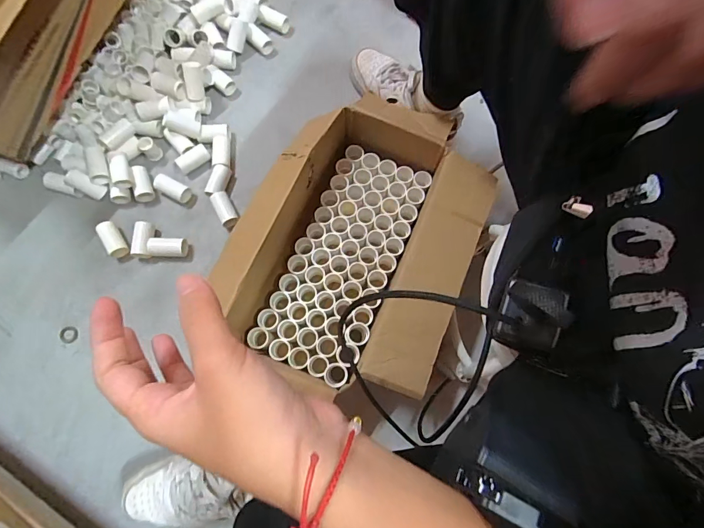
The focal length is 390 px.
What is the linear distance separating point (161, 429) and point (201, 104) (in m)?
0.662

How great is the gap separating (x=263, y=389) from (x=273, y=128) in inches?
25.04

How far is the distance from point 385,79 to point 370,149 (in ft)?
0.419

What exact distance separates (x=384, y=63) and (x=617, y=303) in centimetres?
58.3

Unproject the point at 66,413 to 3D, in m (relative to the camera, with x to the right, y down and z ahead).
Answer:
(-0.410, 0.216, 0.570)

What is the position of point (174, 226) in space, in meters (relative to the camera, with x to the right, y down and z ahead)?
(-0.293, -0.061, 0.657)

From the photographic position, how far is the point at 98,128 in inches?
25.50

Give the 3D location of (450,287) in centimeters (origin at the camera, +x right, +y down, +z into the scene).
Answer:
(13.1, 3.2, 51.0)

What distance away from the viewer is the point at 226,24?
0.747 m

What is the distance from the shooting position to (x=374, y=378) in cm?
46.6

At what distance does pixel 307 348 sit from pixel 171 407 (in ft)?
1.307

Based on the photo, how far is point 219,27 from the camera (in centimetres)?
74.7

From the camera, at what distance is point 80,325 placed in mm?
609

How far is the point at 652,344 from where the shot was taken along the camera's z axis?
0.221m

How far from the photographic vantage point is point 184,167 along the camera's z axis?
66.6 centimetres

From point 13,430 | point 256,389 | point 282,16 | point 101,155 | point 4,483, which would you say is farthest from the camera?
point 282,16

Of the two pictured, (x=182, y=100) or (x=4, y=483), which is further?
(x=182, y=100)

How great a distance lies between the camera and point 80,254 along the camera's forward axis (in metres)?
0.633

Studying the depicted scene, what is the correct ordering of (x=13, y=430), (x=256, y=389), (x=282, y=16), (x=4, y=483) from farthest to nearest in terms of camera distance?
(x=282, y=16) > (x=13, y=430) > (x=4, y=483) > (x=256, y=389)

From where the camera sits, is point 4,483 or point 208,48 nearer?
point 4,483

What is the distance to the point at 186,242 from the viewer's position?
633 mm

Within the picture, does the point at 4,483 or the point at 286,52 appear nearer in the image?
the point at 4,483

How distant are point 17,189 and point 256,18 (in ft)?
1.678
